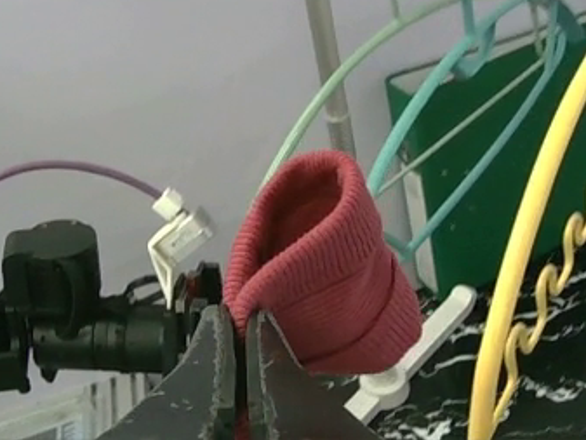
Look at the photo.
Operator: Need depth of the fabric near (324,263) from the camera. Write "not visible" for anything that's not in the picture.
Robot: 14.5cm
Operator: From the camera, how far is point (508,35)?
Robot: 83.4cm
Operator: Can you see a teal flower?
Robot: no
